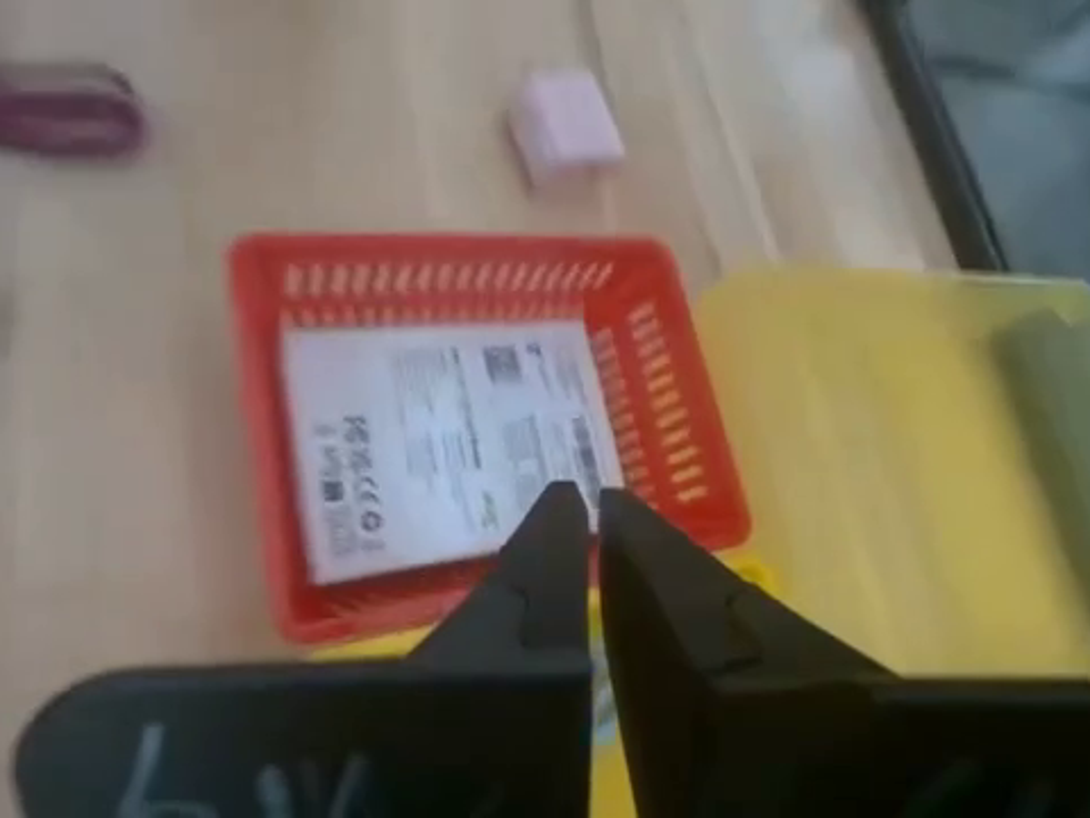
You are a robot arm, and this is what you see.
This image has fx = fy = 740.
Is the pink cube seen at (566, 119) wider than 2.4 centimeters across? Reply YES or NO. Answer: YES
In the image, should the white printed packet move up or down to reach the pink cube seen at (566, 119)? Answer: up
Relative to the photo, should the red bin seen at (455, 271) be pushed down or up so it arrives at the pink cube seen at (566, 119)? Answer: up
